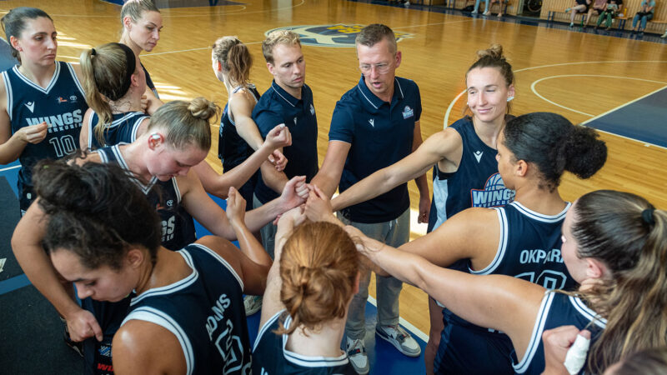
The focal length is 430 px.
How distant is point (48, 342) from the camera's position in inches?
116

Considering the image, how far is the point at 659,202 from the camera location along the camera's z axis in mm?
4895

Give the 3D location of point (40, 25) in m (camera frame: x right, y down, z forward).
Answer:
(-1.86, -1.03, 2.75)

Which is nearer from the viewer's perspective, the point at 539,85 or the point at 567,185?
the point at 567,185

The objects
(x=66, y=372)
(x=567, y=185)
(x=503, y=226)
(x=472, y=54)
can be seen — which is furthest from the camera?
(x=472, y=54)

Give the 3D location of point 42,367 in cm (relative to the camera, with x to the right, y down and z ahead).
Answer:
(-185, 115, 276)

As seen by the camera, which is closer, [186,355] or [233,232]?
[186,355]

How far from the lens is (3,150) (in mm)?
2584

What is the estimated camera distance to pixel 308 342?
4.12ft

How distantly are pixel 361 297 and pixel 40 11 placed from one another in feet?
9.35

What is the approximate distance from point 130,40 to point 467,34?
1274cm

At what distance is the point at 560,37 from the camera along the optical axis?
14312 mm

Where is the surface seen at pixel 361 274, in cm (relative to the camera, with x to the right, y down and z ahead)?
(9, 28, 138)

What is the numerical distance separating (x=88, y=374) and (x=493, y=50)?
273 cm

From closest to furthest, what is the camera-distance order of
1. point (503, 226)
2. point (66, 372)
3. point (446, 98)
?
point (503, 226) < point (66, 372) < point (446, 98)

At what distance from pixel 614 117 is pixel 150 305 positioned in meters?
8.33

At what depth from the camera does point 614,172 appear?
5.63 metres

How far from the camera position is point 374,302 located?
3.50 m

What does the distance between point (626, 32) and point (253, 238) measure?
1794cm

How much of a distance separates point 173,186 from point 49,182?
2.71 ft

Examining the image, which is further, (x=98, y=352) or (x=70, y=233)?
(x=98, y=352)

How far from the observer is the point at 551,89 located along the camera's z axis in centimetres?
888

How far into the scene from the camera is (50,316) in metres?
3.15
